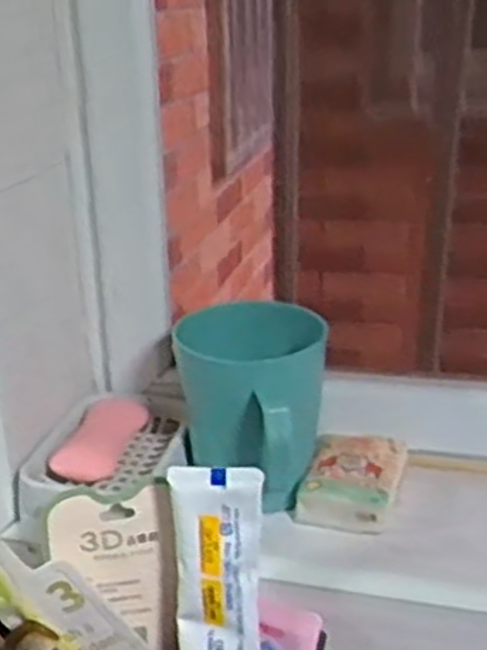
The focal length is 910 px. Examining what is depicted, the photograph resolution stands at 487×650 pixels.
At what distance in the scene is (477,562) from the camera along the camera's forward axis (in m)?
0.509

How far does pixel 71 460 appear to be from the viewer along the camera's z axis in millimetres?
542

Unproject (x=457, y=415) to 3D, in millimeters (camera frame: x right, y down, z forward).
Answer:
(128, 55, 560)

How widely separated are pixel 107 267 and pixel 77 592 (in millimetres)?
219

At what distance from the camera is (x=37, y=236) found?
0.575 m

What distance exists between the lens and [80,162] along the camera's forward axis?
1.917ft

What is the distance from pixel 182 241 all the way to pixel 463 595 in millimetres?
1482

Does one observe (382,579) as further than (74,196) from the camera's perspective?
No

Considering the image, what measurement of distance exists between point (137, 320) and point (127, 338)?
1.9 centimetres

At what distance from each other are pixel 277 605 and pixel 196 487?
92 mm

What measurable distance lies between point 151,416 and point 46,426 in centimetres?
7.1

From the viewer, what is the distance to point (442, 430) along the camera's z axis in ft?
1.878

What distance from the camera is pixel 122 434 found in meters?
0.579

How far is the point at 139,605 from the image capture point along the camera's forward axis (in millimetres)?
504

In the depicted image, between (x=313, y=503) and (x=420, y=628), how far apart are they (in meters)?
0.092

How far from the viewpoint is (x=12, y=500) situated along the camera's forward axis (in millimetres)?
530

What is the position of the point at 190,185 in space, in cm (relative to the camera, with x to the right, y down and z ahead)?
(-10.8, -27.5, 187.3)

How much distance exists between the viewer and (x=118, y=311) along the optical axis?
60.6 centimetres

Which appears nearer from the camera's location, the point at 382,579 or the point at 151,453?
the point at 382,579

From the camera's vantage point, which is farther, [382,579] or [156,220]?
[156,220]

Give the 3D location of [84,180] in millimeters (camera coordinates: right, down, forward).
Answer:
(-101, -90, 586)
